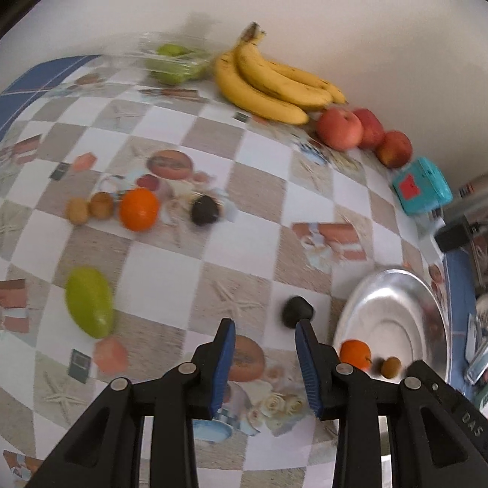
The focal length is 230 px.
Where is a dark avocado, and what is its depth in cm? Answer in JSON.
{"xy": [295, 310], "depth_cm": 19.4}
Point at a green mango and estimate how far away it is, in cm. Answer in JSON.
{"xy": [90, 302], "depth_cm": 12.5}
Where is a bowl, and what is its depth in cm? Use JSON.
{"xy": [402, 296], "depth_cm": 26.9}
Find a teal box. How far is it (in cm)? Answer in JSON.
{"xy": [421, 185], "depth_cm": 30.2}
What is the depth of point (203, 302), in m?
0.188
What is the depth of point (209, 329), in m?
0.182
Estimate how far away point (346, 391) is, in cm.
6.6
